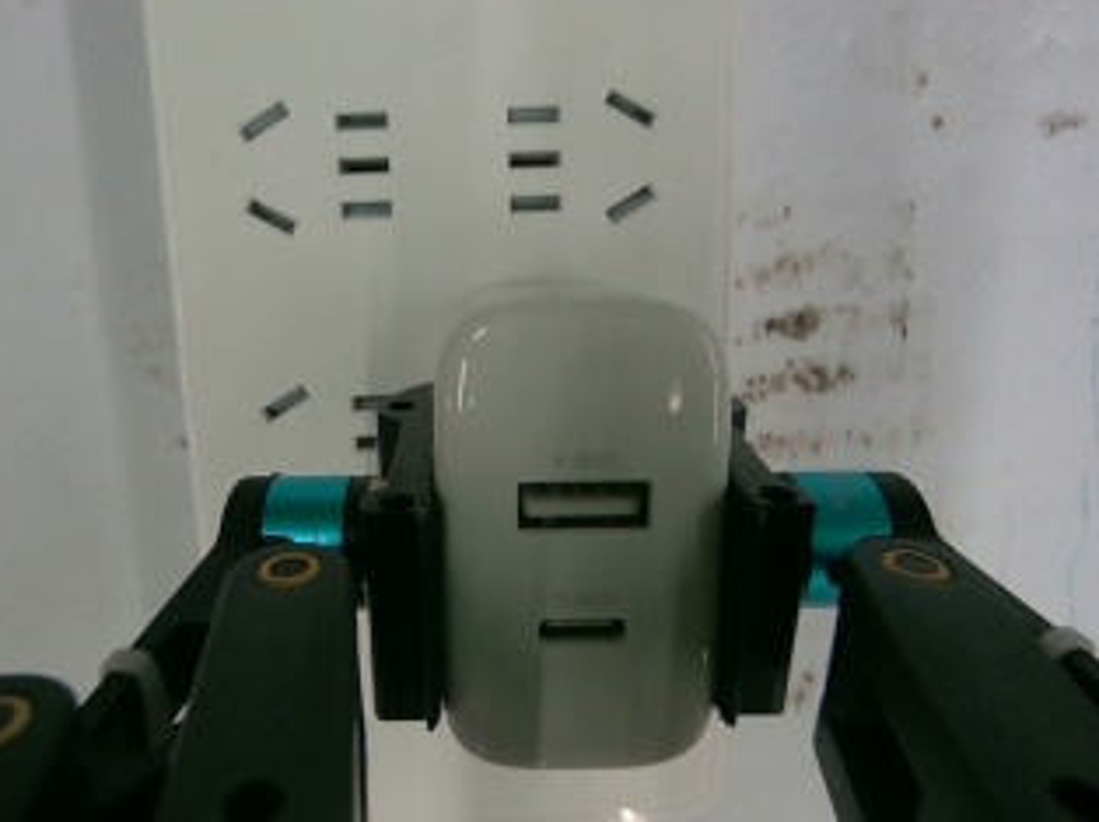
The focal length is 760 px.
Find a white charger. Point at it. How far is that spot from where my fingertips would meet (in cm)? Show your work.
Where the fingertips would meet: pixel (535, 445), depth ≈ 11.2 cm
White charger: pixel (582, 414), depth ≈ 8.1 cm
Forward = object depth - fingertip depth = 8.1 - 11.2 = -3.1 cm
Right of the fingertips ≈ 0.3 cm
Down from the fingertips ≈ -0.5 cm
Distance = √(forward² + right² + down²) = √((-3.1)² + 0.3² + (-0.5)²) = 3.2 cm
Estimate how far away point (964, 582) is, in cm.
6.8
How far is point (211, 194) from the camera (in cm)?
11.5
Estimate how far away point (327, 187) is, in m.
0.115
